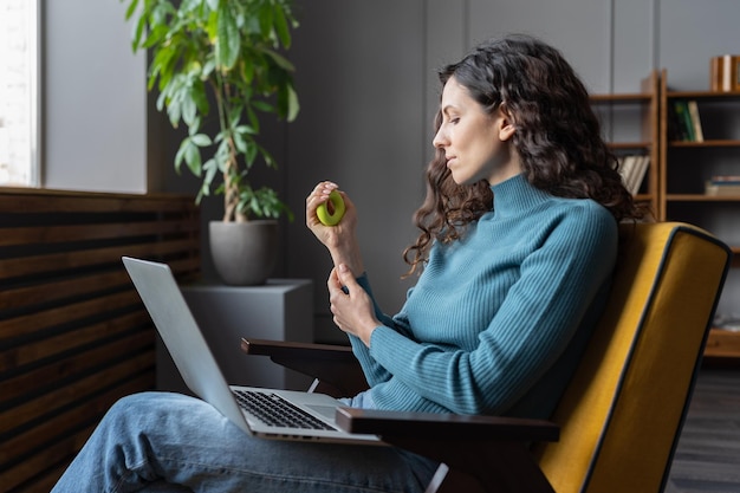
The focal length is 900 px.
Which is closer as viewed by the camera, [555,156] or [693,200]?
[555,156]

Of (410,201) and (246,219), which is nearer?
(246,219)

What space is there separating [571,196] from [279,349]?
2.04 feet

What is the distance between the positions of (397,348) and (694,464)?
6.94ft

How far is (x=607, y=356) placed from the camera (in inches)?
51.4

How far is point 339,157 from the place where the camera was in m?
5.59

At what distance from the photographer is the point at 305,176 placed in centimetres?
562

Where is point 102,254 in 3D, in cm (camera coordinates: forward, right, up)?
(309, -92, -3)

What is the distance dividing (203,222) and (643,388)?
3668mm

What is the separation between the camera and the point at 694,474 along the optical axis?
2.97 meters

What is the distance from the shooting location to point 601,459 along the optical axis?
4.03ft

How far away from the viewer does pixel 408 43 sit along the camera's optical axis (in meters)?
5.52

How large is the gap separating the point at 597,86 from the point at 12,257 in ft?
12.0

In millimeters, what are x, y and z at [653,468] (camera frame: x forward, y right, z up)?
(1246, 393, -309)

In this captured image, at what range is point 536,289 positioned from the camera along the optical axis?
1296mm

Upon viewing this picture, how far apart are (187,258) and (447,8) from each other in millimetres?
2499

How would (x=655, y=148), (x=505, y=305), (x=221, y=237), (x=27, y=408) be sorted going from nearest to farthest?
(x=505, y=305)
(x=27, y=408)
(x=221, y=237)
(x=655, y=148)

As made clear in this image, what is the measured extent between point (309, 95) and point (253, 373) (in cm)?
257

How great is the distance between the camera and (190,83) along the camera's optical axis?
3.40m

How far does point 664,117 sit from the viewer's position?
189 inches

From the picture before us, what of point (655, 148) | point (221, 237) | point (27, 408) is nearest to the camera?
point (27, 408)

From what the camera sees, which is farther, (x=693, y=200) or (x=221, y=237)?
(x=693, y=200)

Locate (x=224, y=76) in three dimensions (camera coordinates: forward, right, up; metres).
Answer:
(3.63, -0.59, 0.69)
